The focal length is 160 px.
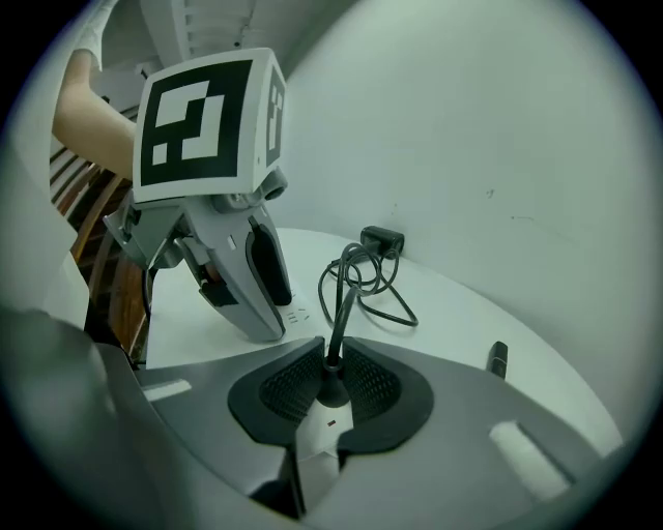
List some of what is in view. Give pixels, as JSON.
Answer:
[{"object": "black plug", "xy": [333, 385]}]

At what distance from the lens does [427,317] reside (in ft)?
0.671

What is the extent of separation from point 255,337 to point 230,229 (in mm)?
100

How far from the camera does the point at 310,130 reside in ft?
2.492

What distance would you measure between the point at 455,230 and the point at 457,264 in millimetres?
79

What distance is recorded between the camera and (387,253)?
39.8 centimetres

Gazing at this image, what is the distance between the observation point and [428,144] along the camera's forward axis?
29.9 centimetres

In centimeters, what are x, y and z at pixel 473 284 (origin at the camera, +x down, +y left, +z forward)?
(5.1, -31.2, 27.5)

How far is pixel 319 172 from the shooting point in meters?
0.748

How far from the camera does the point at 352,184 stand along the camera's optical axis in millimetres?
561

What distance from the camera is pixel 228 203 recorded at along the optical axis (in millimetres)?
75

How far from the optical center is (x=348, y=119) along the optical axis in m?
0.498

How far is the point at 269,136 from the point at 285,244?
16.34 inches

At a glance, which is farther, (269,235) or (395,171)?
(395,171)

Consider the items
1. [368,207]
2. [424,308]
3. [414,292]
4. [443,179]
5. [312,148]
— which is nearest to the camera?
[424,308]

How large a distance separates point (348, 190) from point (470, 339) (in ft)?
1.943

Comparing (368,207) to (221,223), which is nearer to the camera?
(221,223)

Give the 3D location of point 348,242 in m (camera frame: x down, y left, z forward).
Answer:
(-0.063, -0.051, 0.518)
